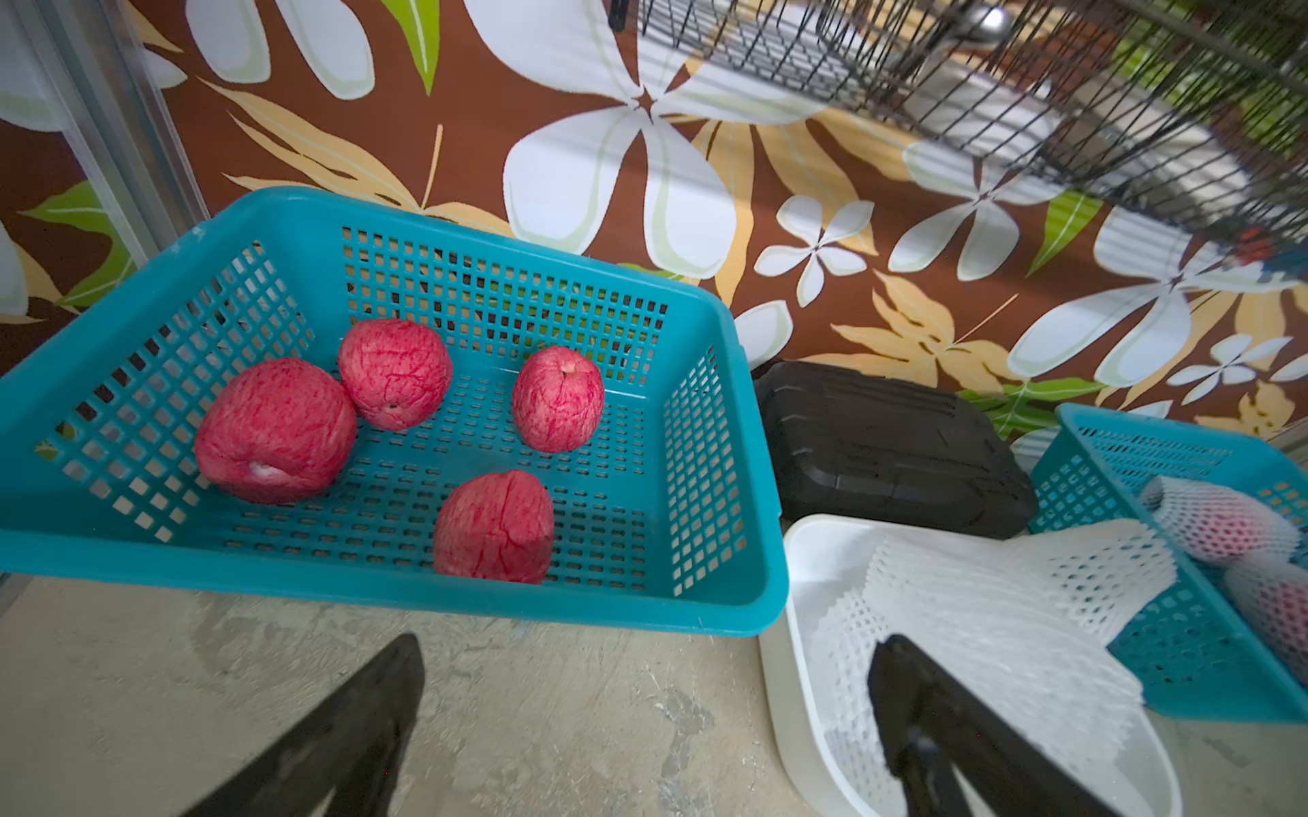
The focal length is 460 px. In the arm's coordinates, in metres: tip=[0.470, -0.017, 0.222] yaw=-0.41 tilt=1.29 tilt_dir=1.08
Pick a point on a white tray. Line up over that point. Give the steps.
White tray: at (828, 542)
Where the gripper would land: (537, 811)
Error right in the image ≈ 0.175 m
Error up in the image ≈ 0.138 m
Image right, in the arm's axes = (cos(yaw), sin(yaw)) = (cos(-0.41), sin(-0.41)) = (0.917, -0.399)
Image up, in the arm's axes = (-sin(yaw), cos(yaw)) = (0.399, 0.917)
Move = error right * image right + error up * image up = 0.175 * (0.917, -0.399) + 0.138 * (0.399, 0.917) = (0.216, 0.057) m
Target = tip + move = (0.470, -0.017) + (0.216, 0.057) = (0.686, 0.040) m
Length of the move = sqrt(0.216^2 + 0.057^2) = 0.223 m
Lined up before the move (within 0.02 m)? 0.223 >= 0.02, so no
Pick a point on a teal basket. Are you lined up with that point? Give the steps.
Teal basket: at (306, 262)
Where the gripper would land: (537, 811)
Error right in the image ≈ -0.224 m
Error up in the image ≈ 0.273 m
Image right, in the arm's axes = (cos(yaw), sin(yaw)) = (cos(-0.41), sin(-0.41)) = (0.917, -0.399)
Image up, in the arm's axes = (-sin(yaw), cos(yaw)) = (0.399, 0.917)
Move = error right * image right + error up * image up = -0.224 * (0.917, -0.399) + 0.273 * (0.399, 0.917) = (-0.096, 0.340) m
Target = tip + move = (0.470, -0.017) + (-0.096, 0.340) = (0.374, 0.323) m
Length of the move = sqrt((-0.096)^2 + 0.340^2) = 0.353 m
Lined up (within 0.02 m)? 0.353 >= 0.02, so no
